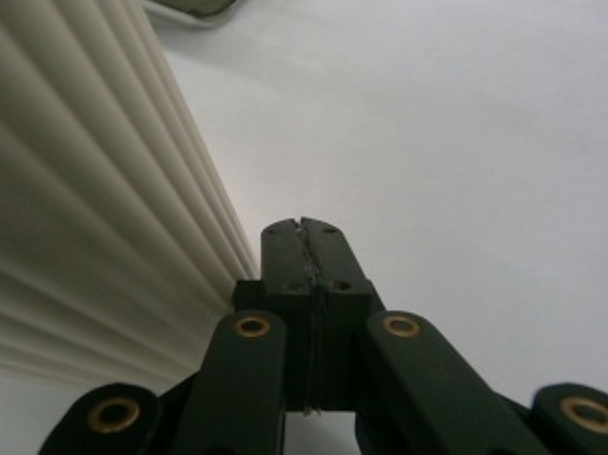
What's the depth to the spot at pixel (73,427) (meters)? 0.051
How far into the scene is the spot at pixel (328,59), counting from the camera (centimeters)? 17.5
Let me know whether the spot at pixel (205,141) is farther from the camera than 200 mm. no
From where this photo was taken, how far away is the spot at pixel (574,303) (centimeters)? 12.7
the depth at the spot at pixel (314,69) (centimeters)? 17.4
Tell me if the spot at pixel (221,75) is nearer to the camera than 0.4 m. yes
